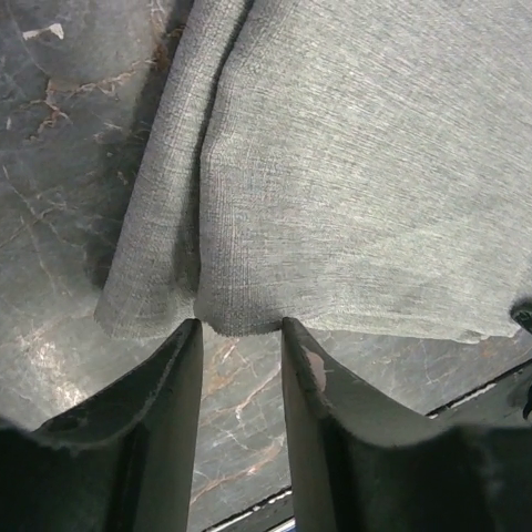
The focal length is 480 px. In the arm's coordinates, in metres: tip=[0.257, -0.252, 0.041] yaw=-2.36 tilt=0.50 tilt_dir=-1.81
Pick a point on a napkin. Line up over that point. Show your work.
Napkin: at (389, 187)
Going straight down, the gripper lands at: (220, 298)
Offset right in the picture ~ 0.076 m
Offset up in the picture ~ 0.019 m
Picture right, in the arm's axes = (cos(yaw), sin(yaw)) = (cos(-2.36), sin(-2.36)) = (-0.710, -0.704)
Picture up, in the arm's axes = (-sin(yaw), cos(yaw)) = (0.704, -0.710)
Move = offset right * picture right + offset up * picture up = 0.076 * (-0.710, -0.704) + 0.019 * (0.704, -0.710) = (-0.041, -0.067) m
Goal = tip + move = (0.257, -0.252) + (-0.041, -0.067) = (0.216, -0.319) m
Length of the move = sqrt((-0.041)**2 + (-0.067)**2) = 0.079 m
Lined up to begin with (within 0.02 m)? 0.079 >= 0.02, so no
